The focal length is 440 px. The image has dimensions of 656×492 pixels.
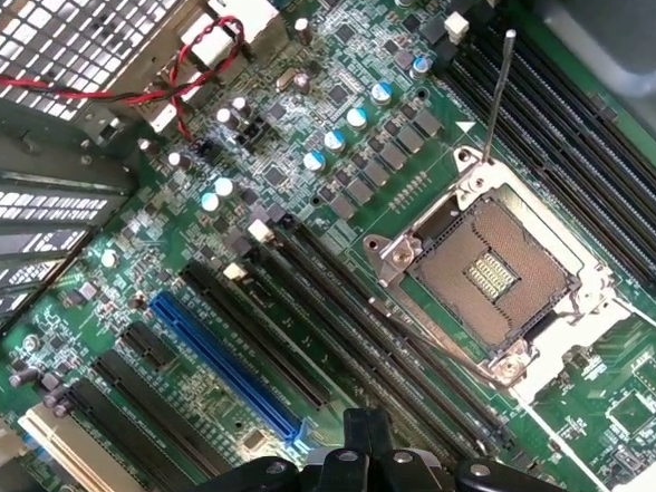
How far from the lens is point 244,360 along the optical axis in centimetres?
20.9

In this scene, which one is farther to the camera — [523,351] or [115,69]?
[523,351]

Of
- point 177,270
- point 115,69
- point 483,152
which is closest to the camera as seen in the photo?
point 115,69

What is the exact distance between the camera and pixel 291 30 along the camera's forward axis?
0.20 metres

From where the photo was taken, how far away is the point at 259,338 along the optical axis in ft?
0.65

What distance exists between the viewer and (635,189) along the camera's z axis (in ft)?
0.62

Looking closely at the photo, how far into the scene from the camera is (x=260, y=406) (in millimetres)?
199

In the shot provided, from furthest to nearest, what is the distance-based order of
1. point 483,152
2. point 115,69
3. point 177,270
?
point 177,270 > point 483,152 > point 115,69

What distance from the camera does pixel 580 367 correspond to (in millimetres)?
200

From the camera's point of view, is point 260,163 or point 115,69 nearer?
point 115,69

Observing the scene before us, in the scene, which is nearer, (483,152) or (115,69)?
(115,69)

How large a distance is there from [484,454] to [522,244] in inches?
3.79

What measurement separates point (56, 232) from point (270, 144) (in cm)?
9.8

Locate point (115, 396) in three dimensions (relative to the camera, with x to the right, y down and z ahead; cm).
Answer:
(-10.5, 7.4, 21.3)

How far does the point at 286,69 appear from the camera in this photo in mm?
200

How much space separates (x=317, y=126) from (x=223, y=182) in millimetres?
49

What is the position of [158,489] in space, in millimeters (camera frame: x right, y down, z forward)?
(-82, 117, 207)

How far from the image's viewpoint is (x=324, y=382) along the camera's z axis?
206 millimetres

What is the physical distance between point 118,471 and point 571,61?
0.928ft

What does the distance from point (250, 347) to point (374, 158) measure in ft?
0.33

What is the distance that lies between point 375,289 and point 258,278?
0.05 meters

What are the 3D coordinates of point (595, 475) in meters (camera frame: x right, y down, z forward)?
(0.124, 0.107, 0.199)

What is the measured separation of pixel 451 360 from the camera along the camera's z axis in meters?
0.20
